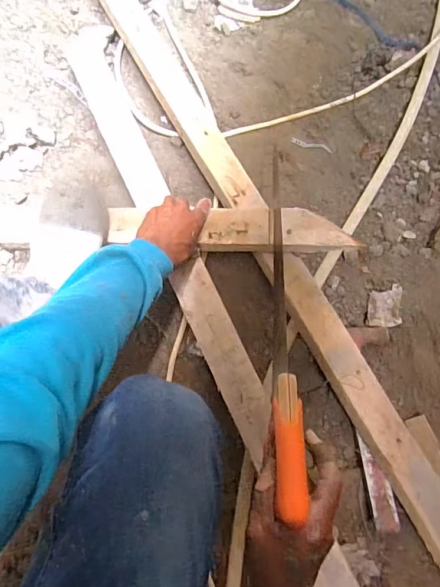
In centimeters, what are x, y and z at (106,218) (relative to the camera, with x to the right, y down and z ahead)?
(-15.9, -10.5, 56.1)

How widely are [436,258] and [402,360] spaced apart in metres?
0.169

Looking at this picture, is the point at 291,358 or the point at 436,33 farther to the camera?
the point at 436,33

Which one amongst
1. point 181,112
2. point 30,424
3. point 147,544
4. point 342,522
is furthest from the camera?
point 181,112

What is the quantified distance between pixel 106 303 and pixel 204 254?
32.3 cm

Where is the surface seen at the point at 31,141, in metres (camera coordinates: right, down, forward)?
(-0.312, -0.252, 0.658)

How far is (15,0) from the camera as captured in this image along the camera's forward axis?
0.713 m

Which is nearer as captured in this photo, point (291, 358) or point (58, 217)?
point (58, 217)

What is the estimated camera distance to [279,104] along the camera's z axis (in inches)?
29.38

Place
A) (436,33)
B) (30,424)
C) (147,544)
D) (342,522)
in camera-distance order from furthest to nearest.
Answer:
(436,33) → (342,522) → (147,544) → (30,424)

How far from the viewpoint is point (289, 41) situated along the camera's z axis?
78.0 cm

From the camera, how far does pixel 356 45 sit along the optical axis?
2.524 ft

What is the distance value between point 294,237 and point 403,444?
316 millimetres

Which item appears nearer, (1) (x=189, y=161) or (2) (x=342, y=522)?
(2) (x=342, y=522)

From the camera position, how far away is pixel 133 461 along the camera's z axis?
0.340m

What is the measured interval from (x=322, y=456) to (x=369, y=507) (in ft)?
0.973

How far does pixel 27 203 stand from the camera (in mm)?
646

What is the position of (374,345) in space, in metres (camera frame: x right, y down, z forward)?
(0.237, 0.079, 0.623)

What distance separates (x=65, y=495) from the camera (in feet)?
1.140

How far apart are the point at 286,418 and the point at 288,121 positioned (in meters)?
0.559

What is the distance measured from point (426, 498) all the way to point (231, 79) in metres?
0.737

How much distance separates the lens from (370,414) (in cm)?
55.6

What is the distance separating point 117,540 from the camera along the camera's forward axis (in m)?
0.324
